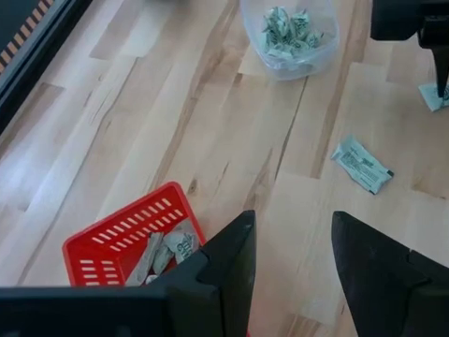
Which way should the red basket at (x=103, y=251) slide to reach the farther side edge of the photo, right or left?

Right.

If this photo were rotated 90 degrees counterclockwise, would the red basket at (x=103, y=251) end up nearer the top or bottom?

Bottom.

